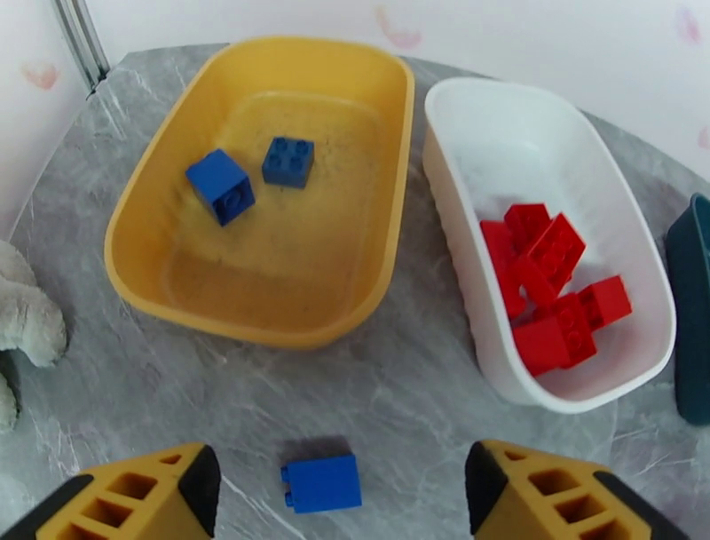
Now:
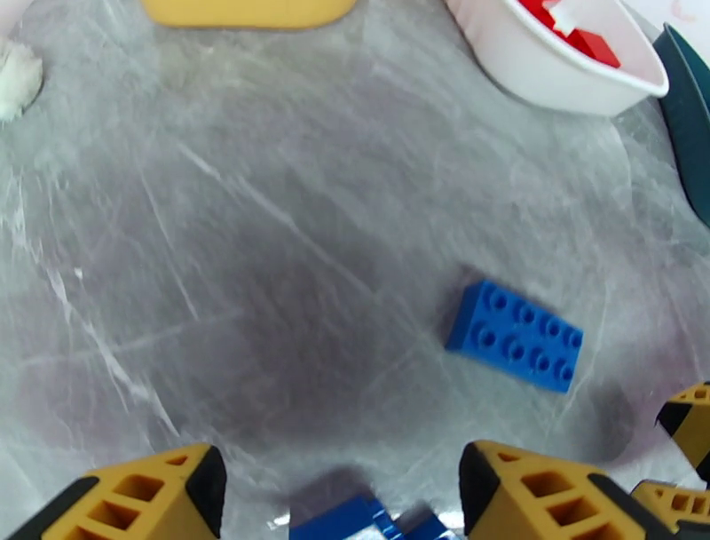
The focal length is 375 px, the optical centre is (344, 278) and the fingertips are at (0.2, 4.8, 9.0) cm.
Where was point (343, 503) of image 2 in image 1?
out of view
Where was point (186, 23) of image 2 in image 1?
[198, 327]
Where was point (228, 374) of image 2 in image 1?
out of view
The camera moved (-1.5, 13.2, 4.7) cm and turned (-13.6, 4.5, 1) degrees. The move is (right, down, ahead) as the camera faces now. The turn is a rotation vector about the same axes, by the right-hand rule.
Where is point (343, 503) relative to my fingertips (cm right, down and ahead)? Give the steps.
Match in image 1: out of view, so can't triangulate
Depth ≈ 14.3 cm
Right of the camera ≈ 0.0 cm
Down from the camera ≈ 10.0 cm
Offset = (right, down, depth) - fingertips = (0.0, 10.0, 14.3) - (0.2, 4.8, 9.0) = (-0.2, 5.2, 5.3) cm
Between the fingers? no
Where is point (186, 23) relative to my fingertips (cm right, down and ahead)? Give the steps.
Match in image 1: (198, 327)
Lens distortion: too large to triangulate
Depth ≈ 16.3 cm
Right of the camera ≈ -9.3 cm
Down from the camera ≈ -15.0 cm
Offset = (right, down, depth) - fingertips = (-9.3, -15.0, 16.3) - (0.2, 4.8, 9.0) = (-9.5, -19.8, 7.3) cm
Between the fingers? no
